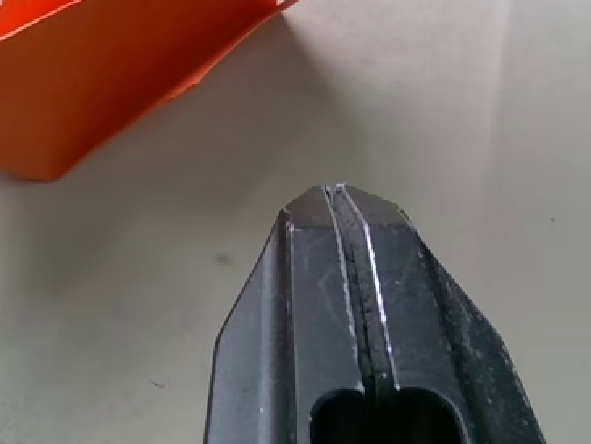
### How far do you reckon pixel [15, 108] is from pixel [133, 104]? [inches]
1.8

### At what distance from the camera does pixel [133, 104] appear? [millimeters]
166

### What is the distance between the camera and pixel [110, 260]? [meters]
0.152

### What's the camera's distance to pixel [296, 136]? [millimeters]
194

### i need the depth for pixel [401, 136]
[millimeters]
209

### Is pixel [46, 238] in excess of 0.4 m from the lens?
nope

